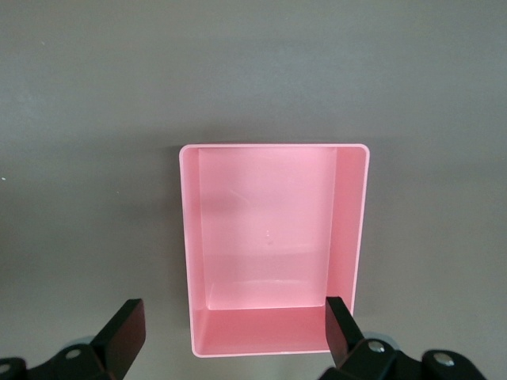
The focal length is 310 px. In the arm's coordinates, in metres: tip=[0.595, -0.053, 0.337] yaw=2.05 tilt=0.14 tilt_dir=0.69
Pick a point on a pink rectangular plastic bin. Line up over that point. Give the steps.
Pink rectangular plastic bin: pixel (273, 210)
Spot straight below the gripper: (240, 176)
Gap right in the picture ≈ 0.053 m
Gap up in the picture ≈ -0.058 m
Picture right, in the arm's axes = (cos(yaw), sin(yaw)) = (cos(2.05), sin(2.05)) = (-0.461, 0.887)
Picture up, in the arm's axes = (-sin(yaw), cos(yaw)) = (-0.887, -0.461)
Move = gap right × picture right + gap up × picture up = 0.053 × (-0.461, 0.887) + (-0.058) × (-0.887, -0.461) = (0.027, 0.074) m
Target = tip + move = (0.595, -0.053) + (0.027, 0.074) = (0.622, 0.021) m
Length of the move = √(0.027² + 0.074²) = 0.079 m
Lined up already (within 0.02 m)? 0.079 ≥ 0.02, so no
